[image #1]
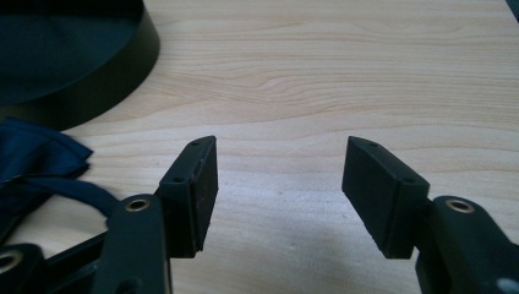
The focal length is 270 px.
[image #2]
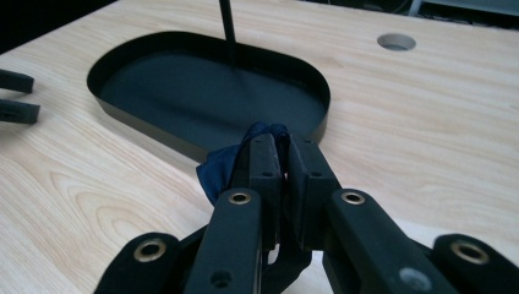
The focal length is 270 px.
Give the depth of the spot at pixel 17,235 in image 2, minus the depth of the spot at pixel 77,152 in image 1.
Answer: 0.050 m
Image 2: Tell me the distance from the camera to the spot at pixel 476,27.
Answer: About 0.369 m
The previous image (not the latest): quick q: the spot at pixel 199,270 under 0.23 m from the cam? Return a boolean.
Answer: True
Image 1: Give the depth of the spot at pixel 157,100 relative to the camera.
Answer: About 0.188 m
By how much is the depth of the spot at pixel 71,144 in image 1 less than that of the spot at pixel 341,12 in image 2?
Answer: 0.269 m
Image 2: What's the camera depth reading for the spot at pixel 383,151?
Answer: About 0.239 m
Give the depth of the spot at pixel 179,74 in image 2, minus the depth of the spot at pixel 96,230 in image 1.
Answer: 0.211 m
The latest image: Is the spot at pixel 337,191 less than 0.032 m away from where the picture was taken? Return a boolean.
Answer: False
